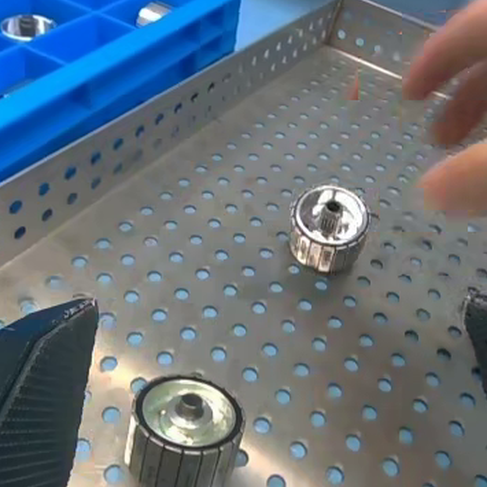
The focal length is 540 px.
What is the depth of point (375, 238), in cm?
28.6
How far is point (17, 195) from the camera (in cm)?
23.0
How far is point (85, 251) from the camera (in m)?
0.255
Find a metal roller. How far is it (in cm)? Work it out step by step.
Location: (188, 424)
Edges: (130, 426), (237, 452)
Size in pixels = √((237 - 130)² + (452 - 426)²) = 110 px
Real size ≈ 3.7 cm
Distance from the camera = focal length · real size / size in pixels = 540 · 3.7 / 110 = 18.2 cm
